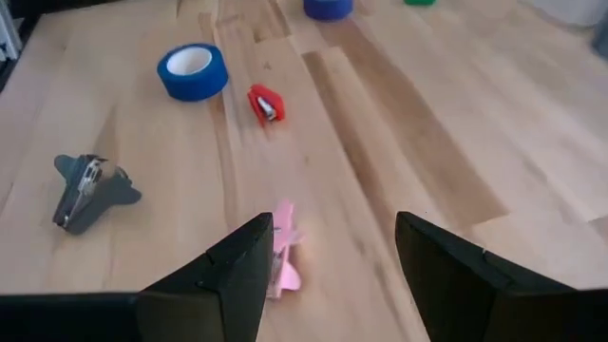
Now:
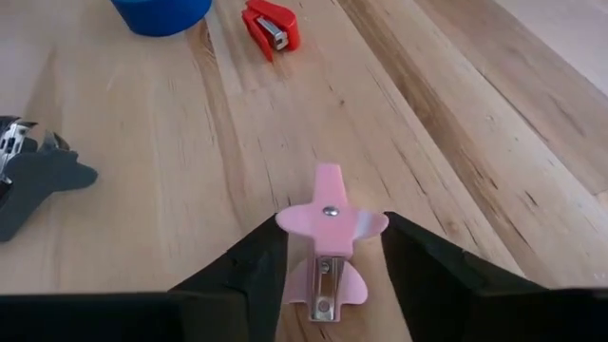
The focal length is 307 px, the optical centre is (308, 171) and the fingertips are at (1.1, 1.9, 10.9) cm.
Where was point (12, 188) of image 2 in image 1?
[88, 201]
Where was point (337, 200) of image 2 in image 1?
[286, 221]
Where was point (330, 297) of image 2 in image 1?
[277, 280]
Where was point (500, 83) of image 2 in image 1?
[410, 152]
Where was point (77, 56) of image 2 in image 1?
[130, 111]
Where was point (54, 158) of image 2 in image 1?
[118, 183]
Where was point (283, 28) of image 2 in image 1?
[273, 106]
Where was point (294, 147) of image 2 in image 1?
[270, 189]
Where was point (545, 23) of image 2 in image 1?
[452, 115]
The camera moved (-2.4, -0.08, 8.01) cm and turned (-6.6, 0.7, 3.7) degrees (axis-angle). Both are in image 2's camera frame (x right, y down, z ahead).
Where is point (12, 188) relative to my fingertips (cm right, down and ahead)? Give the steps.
Same point in image 1: (88, 201)
Lens distortion: small
With the camera's turn undone = (88, 201) rotated by (6.6, -0.7, -3.7) degrees = (85, 180)
Shift in x = 85 − 12 = 73 px
Pixels from centre = 85 − 308 = -223 px
Depth = (focal length × move right − pixels from centre × move ahead) / shift = (307 × (-2.4) − (-223) × 8.01) / 73 = (-736.8 − (-1786.23)) / 73 = 1049.43 / 73 = 14.4 cm
Right of the camera ≈ -14.1 cm
Down from the camera ≈ 0.8 cm
Offset = (right, down, depth) − fingertips = (-14.1, 0.8, 14.4) − (1.1, 1.9, 10.9) = (-15.2, -1.1, 3.5) cm
Would the fingertips close on that exact spot? no
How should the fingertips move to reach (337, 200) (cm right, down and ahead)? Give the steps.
Same point in image 1: (286, 221)
Lens distortion: small
With the camera's turn undone = (286, 221) rotated by (6.6, -0.7, -3.7) degrees = (285, 187)
Shift in x = 285 − 337 = -52 px
Pixels from centre = 285 − 308 = -23 px
Depth = (focal length × move right − pixels from centre × move ahead) / shift = (307 × (-2.4) − (-23) × 8.01) / (-52) = (-736.8 − (-184.23)) / (-52) = -552.57 / (-52) = 10.6 cm
Right of the camera = (x − centre x) × depth / focal length = (337 − 308) × 10.6 / 307 = 1.0 cm
Down from the camera = (y − centre y) × depth / focal length = (200 − 171) × 10.6 / 307 = 1.0 cm
Offset = (right, down, depth) − fingertips = (1.0, 1.0, 10.6) − (1.1, 1.9, 10.9) = (-0.1, -0.9, -0.3) cm
Would the fingertips close on that exact spot? yes
